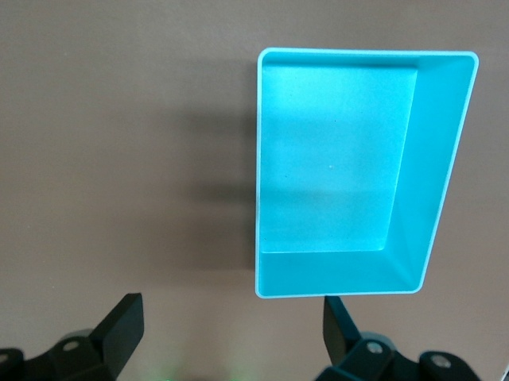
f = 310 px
[request] The blue box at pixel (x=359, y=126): lateral and vertical shift needed to align the TCP, in inches?
[reply] 6.5 inches to the right, 4.8 inches up.
[request] What's the approach-axis offset to the blue box from the fingertips, in inches?
[reply] 11.9 inches.
